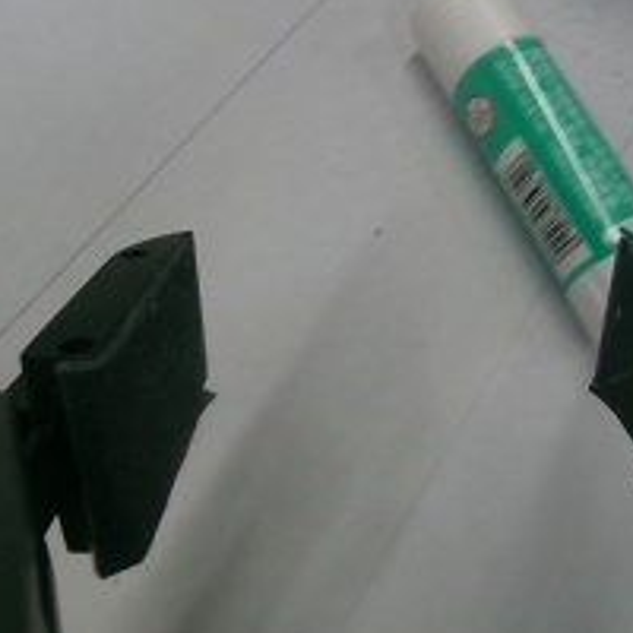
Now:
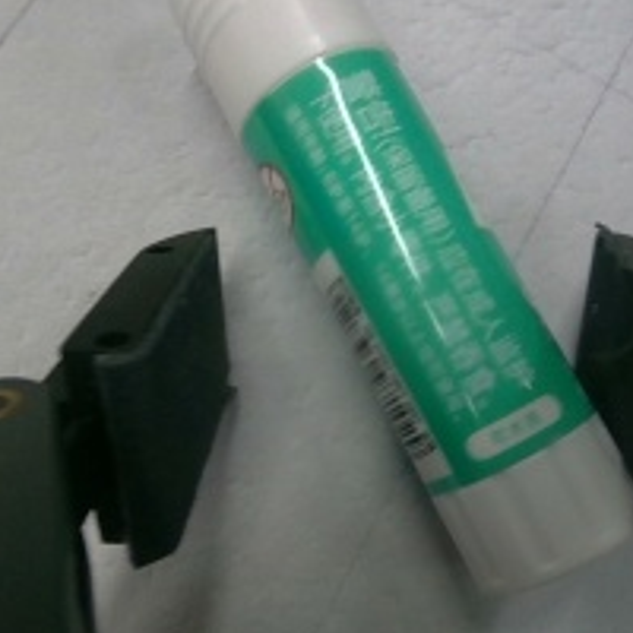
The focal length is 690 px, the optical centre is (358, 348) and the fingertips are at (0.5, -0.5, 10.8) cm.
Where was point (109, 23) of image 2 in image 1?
[354, 33]
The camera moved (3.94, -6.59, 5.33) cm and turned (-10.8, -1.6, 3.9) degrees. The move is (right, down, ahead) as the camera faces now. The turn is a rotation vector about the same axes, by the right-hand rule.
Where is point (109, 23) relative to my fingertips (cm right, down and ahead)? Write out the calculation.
Match in image 1: (354, 33)
Lens distortion: small
Corrected for the turn = (354, 33) rotated by (10.8, 1.6, -3.9) degrees = (345, -141)
Parallax in x = 345 - 109 = 236 px
Pixels from centre = 345 - 358 = -13 px
Depth = (focal length * move right - pixels from centre * move ahead) / parallax = (690 * 3.94 - (-13) * 5.33) / 236 = (2718.6 - (-69.29)) / 236 = 2787.89 / 236 = 11.8 cm
Right of the camera = (x - centre x) * depth / focal length = (109 - 358) * 11.8 / 690 = -4.3 cm
Down from the camera = (y - centre y) * depth / focal length = (23 - 348) * 11.8 / 690 = -5.6 cm
From the fingertips = (right, down, depth) - fingertips = (-4.3, -5.6, 11.8) - (0.5, -0.5, 10.8) = (-4.8, -5.1, 1.0) cm
Between the fingers? no
